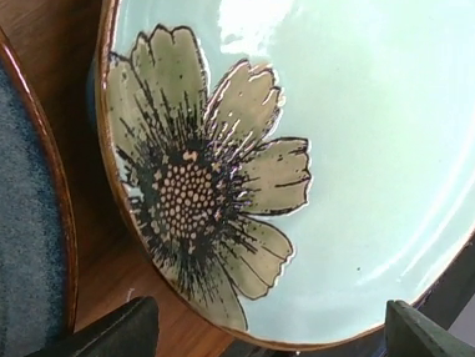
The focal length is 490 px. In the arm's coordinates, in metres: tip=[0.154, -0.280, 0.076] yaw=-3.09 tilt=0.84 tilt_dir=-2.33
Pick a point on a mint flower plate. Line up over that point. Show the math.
Mint flower plate: at (312, 86)
Spot straight below the gripper: (223, 280)
Offset right in the picture ≈ 0.049 m
Offset up in the picture ≈ 0.064 m
Picture right, in the arm's axes = (cos(yaw), sin(yaw)) = (cos(-3.09), sin(-3.09)) = (-0.999, -0.052)
Picture up, in the arm's axes = (-sin(yaw), cos(yaw)) = (0.052, -0.999)
Move = offset right × picture right + offset up × picture up = 0.049 × (-0.999, -0.052) + 0.064 × (0.052, -0.999) = (-0.046, -0.066) m
Goal = tip + move = (0.154, -0.280) + (-0.046, -0.066) = (0.108, -0.346) m
Length of the move = √((-0.046)² + (-0.066)²) = 0.080 m
Lined up before moving (within 0.02 m)? 0.080 ≥ 0.02, so no
